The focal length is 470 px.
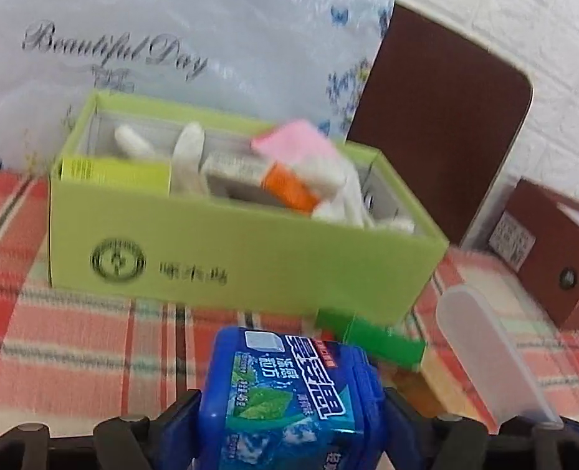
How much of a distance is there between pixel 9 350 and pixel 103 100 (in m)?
0.227

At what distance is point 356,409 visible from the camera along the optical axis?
12.4cm

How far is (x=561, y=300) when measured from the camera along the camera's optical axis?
46.5 centimetres

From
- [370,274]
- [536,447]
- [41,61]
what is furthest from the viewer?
[41,61]

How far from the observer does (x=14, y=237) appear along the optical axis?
0.310 m

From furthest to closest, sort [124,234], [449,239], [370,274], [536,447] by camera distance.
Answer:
[449,239] > [370,274] > [124,234] > [536,447]

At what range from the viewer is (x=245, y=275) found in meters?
0.307

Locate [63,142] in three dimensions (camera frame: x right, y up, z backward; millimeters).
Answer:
(-215, 93, -402)

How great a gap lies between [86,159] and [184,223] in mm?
71

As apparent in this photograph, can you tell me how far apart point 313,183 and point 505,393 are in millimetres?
190

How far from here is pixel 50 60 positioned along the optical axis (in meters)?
0.357

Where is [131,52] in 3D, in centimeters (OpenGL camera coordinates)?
(-13.9, 16.5, -37.4)

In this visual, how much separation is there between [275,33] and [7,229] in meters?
0.281

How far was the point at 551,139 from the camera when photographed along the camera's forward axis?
55.0 centimetres

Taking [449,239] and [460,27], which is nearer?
[460,27]

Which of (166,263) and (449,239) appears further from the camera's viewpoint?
(449,239)

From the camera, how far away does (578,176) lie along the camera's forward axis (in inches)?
23.33

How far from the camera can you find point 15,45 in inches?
13.34

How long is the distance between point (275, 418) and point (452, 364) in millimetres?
286

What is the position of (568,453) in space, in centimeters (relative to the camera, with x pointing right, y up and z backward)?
(6.0, -4.5, -7.8)

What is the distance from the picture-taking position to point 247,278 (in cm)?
31.0

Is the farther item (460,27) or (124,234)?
(460,27)

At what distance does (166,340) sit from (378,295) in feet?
0.524
